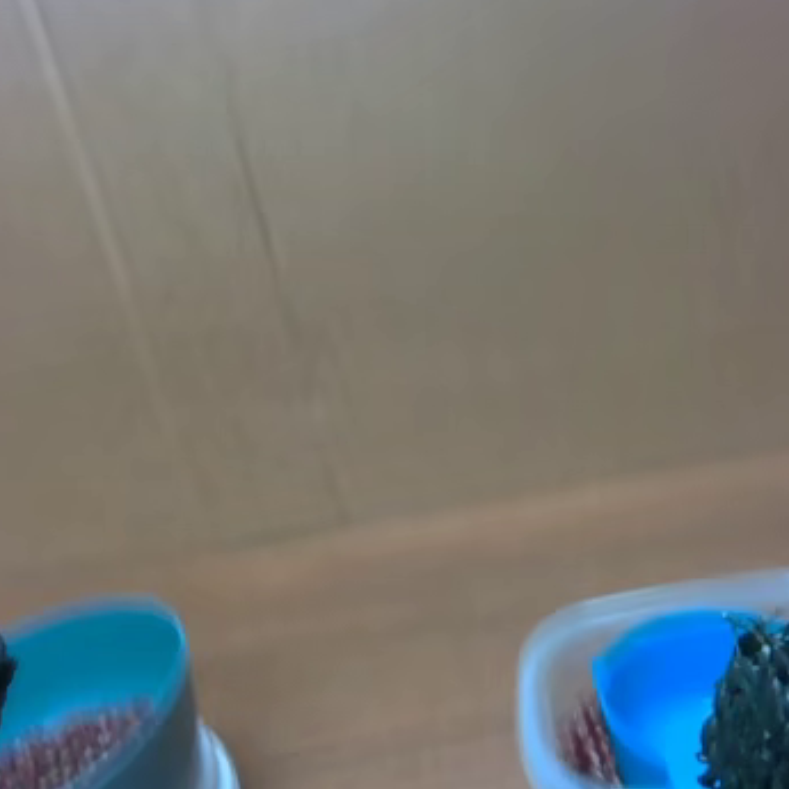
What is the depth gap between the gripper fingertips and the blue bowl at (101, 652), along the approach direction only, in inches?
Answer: 9.4 inches
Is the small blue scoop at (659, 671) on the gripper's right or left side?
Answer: right
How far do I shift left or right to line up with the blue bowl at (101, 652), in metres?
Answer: left 0.147 metres
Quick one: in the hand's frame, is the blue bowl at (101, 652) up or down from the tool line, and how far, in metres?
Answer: down 0.223 metres
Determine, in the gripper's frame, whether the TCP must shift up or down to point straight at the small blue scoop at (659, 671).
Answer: down
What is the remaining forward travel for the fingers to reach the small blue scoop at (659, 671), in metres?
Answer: 0.163 metres
